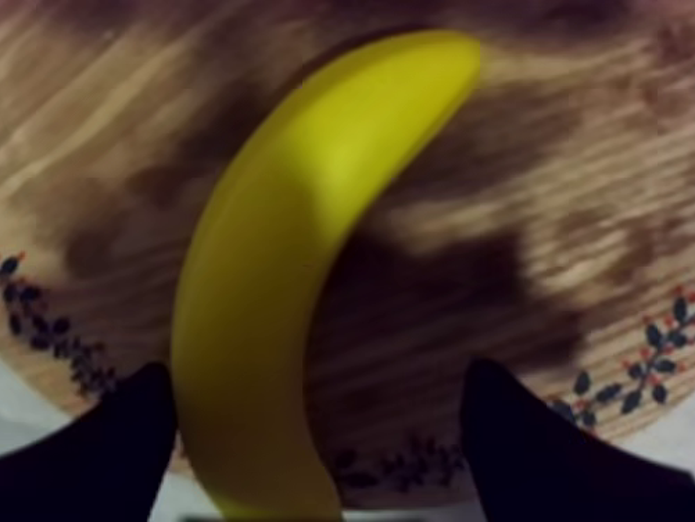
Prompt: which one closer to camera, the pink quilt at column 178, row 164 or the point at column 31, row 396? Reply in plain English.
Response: This photo doesn't show any pink quilt.

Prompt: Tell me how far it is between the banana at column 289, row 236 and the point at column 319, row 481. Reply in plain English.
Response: The distance is about 7.0 centimeters.

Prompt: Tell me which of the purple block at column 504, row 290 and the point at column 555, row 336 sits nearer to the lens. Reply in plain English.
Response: I can't see the purple block here.

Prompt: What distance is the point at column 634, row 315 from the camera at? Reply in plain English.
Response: 13.7 centimeters or so.

